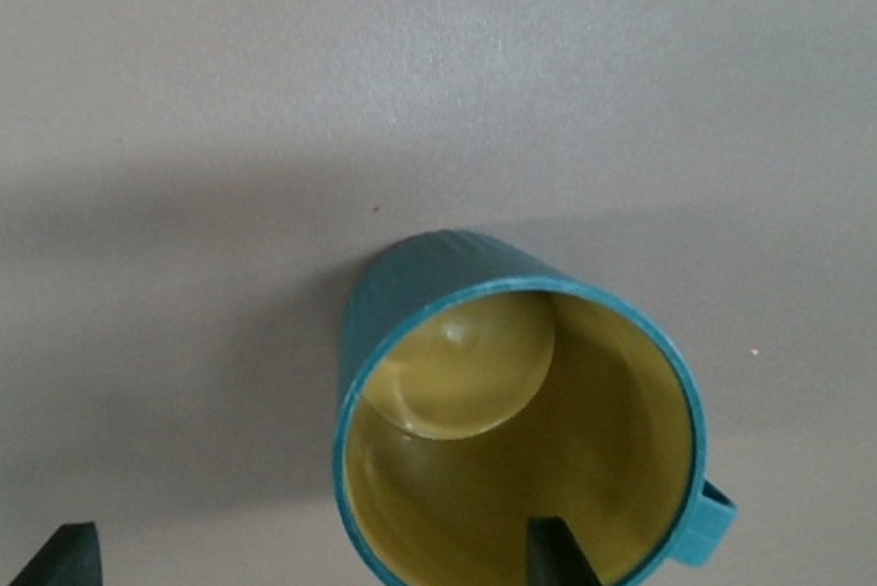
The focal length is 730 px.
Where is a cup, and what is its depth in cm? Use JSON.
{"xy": [513, 395], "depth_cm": 25.1}
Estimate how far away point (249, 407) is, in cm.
25.3
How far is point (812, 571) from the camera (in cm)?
27.1
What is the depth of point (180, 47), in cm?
22.9
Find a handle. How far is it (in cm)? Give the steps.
Pixel: (713, 513)
Endpoints: (684, 562), (723, 494)
Size in the image = sqrt((723 - 684)^2 + (562 - 494)^2) = 78 px
Actual size: about 1.9 cm
Depth = focal length * actual size / size in the image = 730 * 1.9 / 78 = 17.8 cm
